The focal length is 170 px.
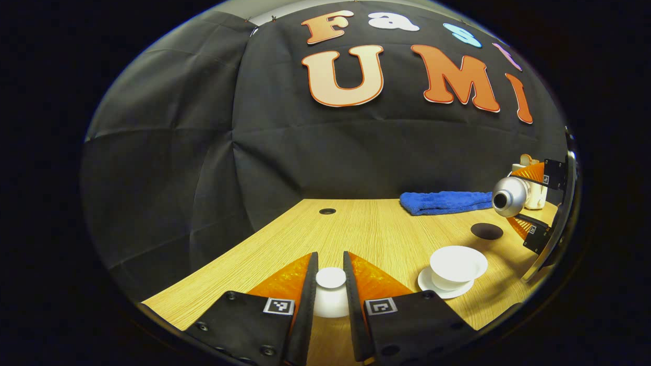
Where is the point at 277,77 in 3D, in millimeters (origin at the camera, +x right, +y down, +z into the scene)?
(-192, -476, 517)

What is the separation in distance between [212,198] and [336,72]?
66.6 centimetres

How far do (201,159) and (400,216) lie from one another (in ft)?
2.17

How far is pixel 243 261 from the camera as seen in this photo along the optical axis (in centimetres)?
24.8

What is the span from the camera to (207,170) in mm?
456

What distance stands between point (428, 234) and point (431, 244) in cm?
5.1

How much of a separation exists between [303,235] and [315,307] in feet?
1.03

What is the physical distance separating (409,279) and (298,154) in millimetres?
559

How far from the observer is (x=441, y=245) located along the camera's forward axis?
0.26 metres

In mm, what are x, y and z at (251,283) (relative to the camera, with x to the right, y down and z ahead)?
(-113, 171, 190)

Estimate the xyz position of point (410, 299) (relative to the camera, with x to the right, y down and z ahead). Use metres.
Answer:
(0.045, 0.070, 0.059)

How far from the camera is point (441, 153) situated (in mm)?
480

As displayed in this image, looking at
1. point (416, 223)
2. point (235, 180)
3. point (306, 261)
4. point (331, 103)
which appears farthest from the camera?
point (235, 180)

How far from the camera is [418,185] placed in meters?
0.55

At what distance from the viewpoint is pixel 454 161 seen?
0.47 meters

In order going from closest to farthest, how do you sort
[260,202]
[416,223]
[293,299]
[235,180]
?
[293,299] < [416,223] < [235,180] < [260,202]

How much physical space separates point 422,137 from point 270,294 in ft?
1.99

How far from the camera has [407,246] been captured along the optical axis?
0.953 ft

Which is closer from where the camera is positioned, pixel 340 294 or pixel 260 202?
pixel 340 294

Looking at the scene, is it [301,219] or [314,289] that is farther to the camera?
[301,219]

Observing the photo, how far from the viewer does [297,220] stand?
48.1cm

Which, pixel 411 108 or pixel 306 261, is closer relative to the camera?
pixel 306 261

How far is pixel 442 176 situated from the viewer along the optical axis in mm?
508
